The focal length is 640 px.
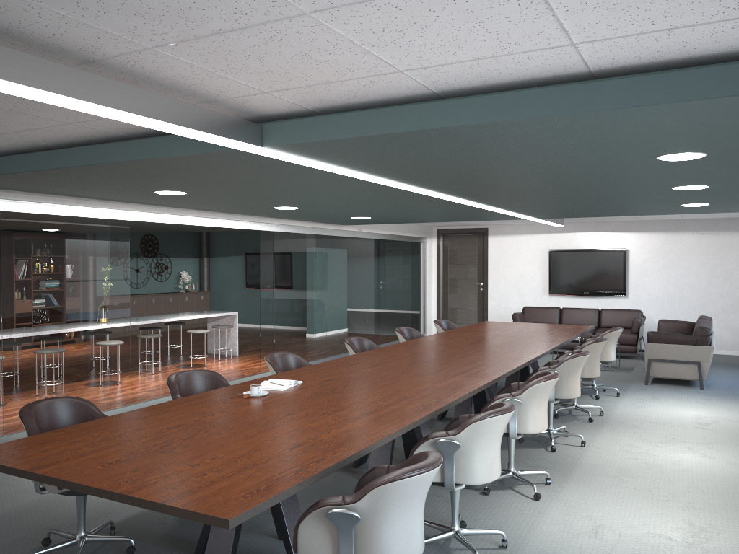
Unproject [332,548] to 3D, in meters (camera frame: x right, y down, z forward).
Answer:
(-0.13, 0.95, 2.24)

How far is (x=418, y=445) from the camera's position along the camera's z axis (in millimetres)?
3097

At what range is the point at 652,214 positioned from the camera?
7439mm

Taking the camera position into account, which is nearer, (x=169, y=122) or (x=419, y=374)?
(x=169, y=122)

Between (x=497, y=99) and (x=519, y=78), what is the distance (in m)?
0.12

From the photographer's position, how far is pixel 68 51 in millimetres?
2211

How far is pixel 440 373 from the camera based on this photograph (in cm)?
440

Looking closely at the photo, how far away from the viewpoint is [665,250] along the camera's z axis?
35.0 ft

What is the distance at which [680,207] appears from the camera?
256 inches

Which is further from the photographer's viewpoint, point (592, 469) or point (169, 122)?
point (592, 469)

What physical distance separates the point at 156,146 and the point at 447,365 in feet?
8.34

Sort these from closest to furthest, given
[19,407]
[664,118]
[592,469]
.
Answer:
[664,118]
[592,469]
[19,407]

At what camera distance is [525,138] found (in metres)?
2.92

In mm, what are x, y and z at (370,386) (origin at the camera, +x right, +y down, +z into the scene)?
(7, 672, 3933)

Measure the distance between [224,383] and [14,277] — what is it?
2247 millimetres

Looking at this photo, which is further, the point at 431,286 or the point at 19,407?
the point at 431,286

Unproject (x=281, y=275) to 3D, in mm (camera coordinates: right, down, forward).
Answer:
(-1144, -24, 8352)

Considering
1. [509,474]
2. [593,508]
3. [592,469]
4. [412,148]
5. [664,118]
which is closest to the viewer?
[664,118]

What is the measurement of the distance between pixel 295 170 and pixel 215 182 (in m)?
0.87

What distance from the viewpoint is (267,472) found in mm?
2310

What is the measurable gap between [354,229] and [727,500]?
265 inches

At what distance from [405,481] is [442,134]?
1.50m

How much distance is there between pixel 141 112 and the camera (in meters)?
2.47
